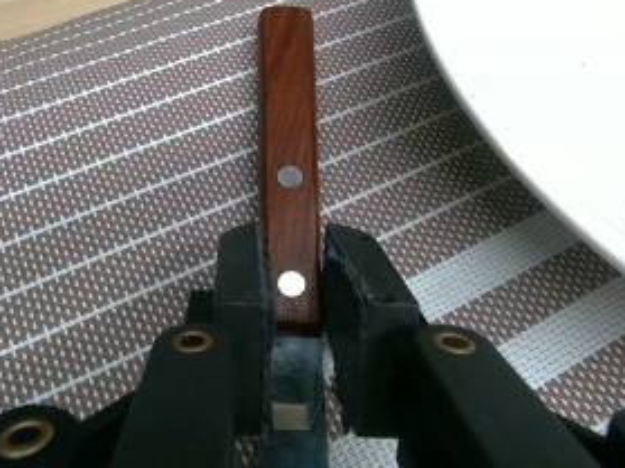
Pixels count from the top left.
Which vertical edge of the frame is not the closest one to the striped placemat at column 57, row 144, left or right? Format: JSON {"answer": "right"}
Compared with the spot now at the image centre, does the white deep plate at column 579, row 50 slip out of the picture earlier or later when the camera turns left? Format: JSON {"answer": "earlier"}
